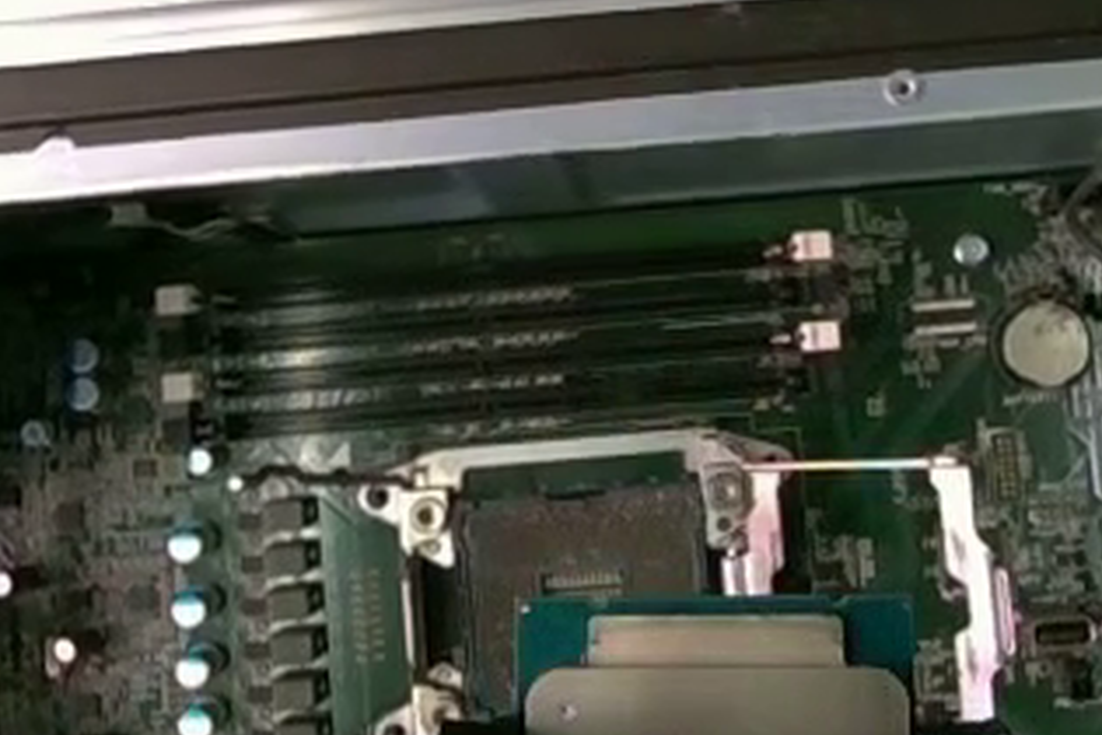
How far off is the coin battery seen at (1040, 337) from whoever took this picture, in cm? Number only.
32.5
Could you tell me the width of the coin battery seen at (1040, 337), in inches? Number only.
0.9
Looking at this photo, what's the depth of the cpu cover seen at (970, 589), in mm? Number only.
323
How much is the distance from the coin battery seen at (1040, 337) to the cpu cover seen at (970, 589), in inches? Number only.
2.4
